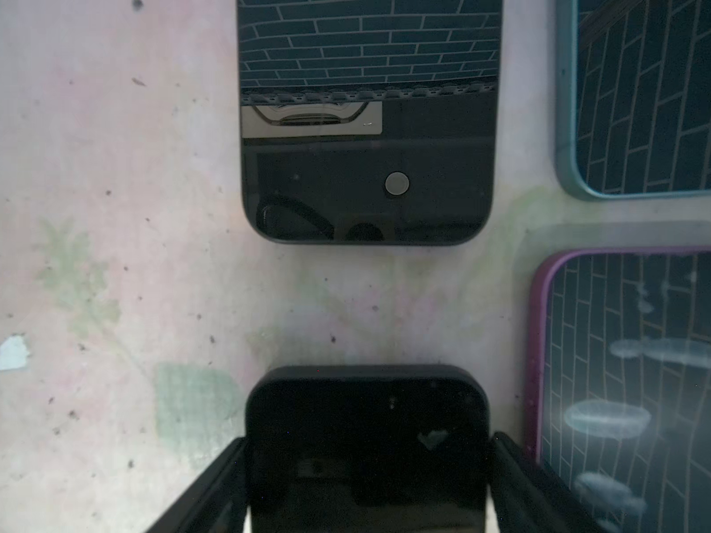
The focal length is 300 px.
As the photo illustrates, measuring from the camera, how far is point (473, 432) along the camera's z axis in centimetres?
8.3

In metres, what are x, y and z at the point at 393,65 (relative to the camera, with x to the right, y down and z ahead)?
(0.011, -0.052, 0.085)

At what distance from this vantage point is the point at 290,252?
0.094 m

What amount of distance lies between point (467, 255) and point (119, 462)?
12.9 cm

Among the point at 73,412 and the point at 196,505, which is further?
the point at 73,412

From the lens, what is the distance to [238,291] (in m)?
0.095

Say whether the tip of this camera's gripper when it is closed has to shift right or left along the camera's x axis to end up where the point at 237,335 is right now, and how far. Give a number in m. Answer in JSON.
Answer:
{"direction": "left", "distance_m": 0.040}

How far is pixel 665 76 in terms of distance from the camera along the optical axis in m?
0.083

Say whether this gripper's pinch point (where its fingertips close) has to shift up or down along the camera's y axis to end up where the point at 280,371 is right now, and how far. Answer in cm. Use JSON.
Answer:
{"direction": "up", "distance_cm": 2.4}

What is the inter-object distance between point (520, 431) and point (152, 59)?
6.18 inches

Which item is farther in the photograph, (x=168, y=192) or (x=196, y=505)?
(x=168, y=192)

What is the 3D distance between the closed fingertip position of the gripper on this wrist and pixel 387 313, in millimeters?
41

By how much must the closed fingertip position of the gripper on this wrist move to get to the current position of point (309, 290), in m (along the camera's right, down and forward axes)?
(-0.017, -0.047, 0.003)

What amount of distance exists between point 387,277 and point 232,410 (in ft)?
0.210

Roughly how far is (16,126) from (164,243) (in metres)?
0.052

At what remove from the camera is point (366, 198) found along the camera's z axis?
0.290ft

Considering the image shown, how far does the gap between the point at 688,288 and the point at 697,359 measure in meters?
0.021

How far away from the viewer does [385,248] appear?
0.307 ft

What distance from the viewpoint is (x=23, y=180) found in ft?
0.311

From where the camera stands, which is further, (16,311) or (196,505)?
(16,311)

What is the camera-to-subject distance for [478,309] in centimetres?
9.4

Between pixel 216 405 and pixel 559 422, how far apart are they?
10.6 centimetres

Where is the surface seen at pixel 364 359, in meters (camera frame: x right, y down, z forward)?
(0.003, 0.028, 0.095)

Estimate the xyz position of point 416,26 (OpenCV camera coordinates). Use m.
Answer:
(0.017, -0.061, 0.084)

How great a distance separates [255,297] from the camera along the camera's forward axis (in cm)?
9.5
